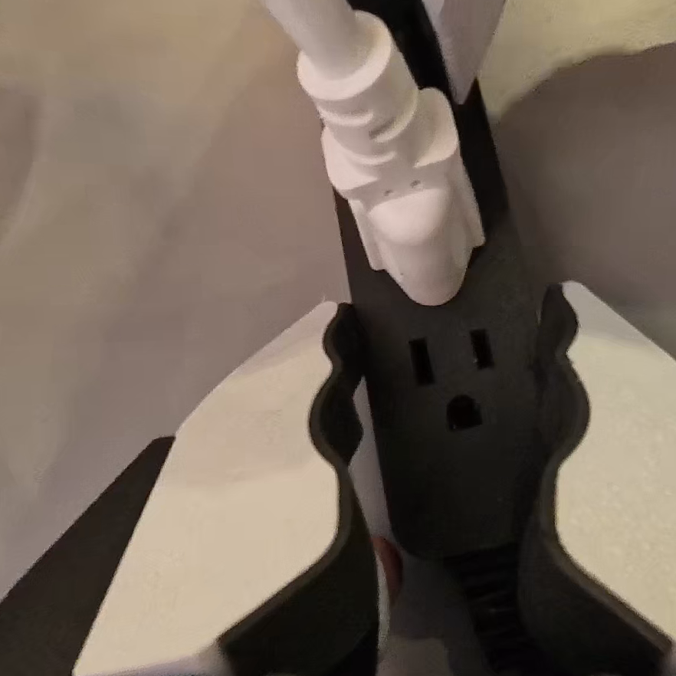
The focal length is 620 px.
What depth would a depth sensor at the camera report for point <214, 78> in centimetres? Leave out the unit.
19.1
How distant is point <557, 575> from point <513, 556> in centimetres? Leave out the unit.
5.5
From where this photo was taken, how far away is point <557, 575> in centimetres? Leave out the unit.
6.6
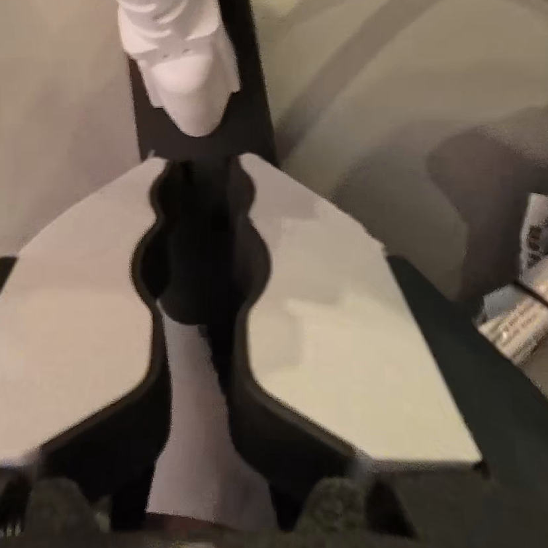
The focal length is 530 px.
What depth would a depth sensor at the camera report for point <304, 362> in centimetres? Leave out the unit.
7.8
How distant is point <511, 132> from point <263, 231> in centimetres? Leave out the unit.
10.9
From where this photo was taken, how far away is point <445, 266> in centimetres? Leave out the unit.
17.0
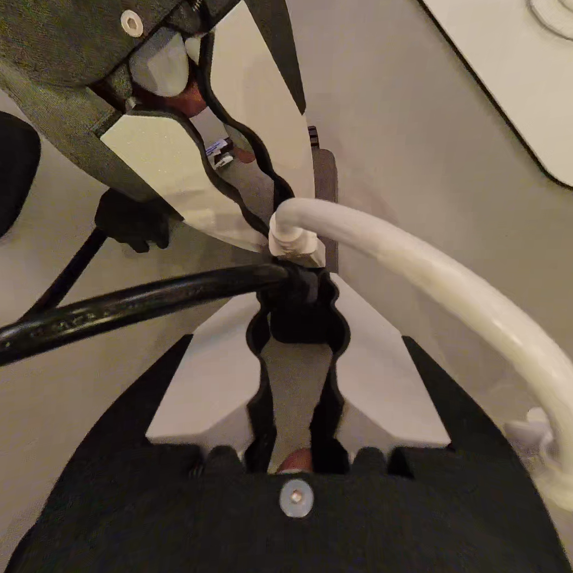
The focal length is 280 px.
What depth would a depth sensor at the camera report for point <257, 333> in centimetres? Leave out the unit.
10.1
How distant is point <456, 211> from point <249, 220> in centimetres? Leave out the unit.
12.7
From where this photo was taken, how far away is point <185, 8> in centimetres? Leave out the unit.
9.7
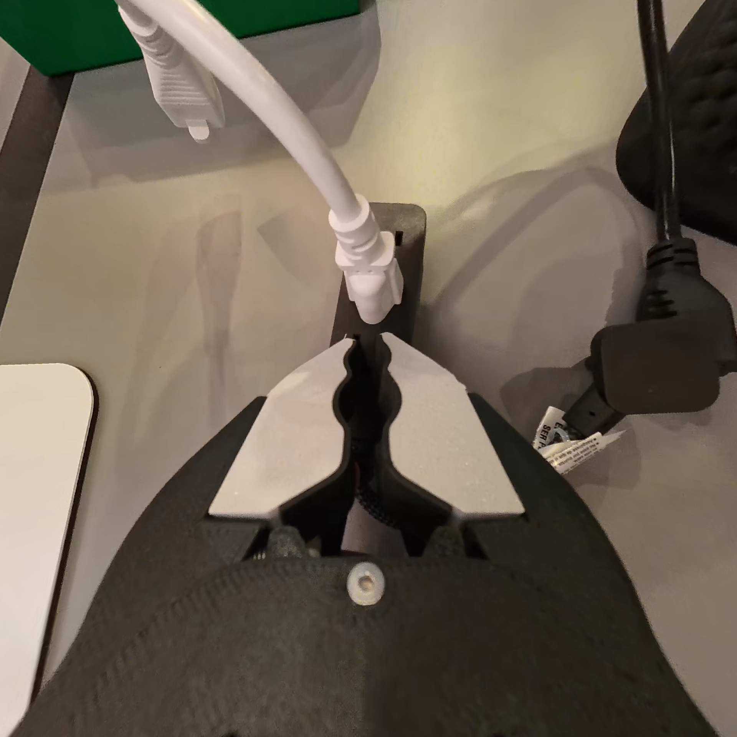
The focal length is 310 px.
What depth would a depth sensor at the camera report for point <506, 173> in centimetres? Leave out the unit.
18.6
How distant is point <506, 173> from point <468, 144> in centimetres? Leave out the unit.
3.2
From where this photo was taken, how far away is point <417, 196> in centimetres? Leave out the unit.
19.0
